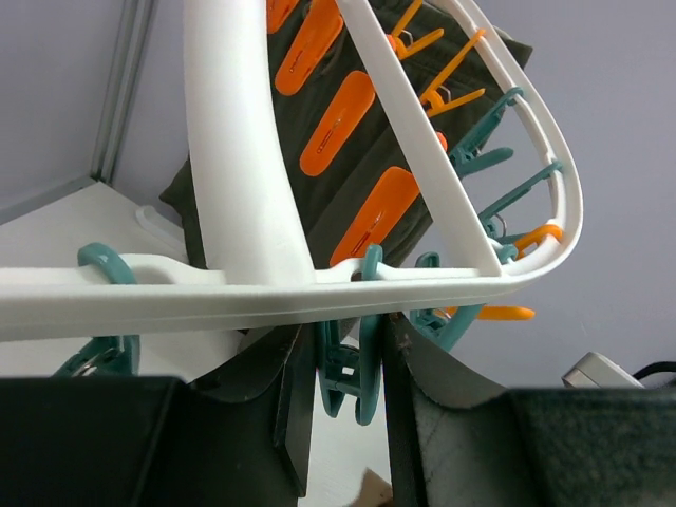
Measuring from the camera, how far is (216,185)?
0.10 meters

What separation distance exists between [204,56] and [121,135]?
69.9cm

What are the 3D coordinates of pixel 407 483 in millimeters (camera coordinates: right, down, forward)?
(11, 41, 74)

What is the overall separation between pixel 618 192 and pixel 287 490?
0.66m

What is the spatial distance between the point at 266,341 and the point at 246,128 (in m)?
0.06

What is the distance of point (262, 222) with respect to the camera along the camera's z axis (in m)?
0.10

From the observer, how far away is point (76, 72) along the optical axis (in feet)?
1.88

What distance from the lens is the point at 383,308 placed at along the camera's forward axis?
121mm

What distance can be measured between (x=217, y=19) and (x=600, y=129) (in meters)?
0.60

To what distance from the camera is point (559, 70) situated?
542 mm

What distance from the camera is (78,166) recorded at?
681 millimetres

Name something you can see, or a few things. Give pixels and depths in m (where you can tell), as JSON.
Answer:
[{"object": "teal plastic clip", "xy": [349, 372], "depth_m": 0.126}, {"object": "white plastic oval hanger", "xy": [238, 158]}]

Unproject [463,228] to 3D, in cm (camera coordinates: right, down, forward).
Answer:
(4.5, -1.0, 15.5)

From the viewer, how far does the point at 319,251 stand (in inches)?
17.91

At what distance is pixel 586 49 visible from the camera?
52.5 centimetres

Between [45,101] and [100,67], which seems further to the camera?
[100,67]

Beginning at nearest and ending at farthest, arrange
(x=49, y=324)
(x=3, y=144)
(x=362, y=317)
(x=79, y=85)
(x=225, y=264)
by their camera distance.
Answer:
(x=49, y=324) → (x=225, y=264) → (x=362, y=317) → (x=3, y=144) → (x=79, y=85)

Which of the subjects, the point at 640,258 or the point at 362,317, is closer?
the point at 362,317
